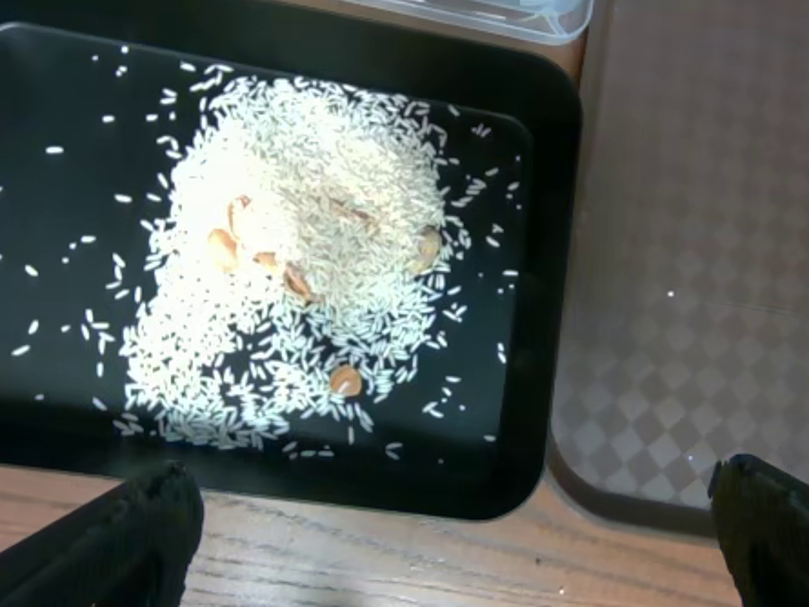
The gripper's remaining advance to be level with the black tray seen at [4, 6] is 20.1 centimeters.
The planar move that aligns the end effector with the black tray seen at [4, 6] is 18.9 centimeters to the left and 6.8 centimeters up.
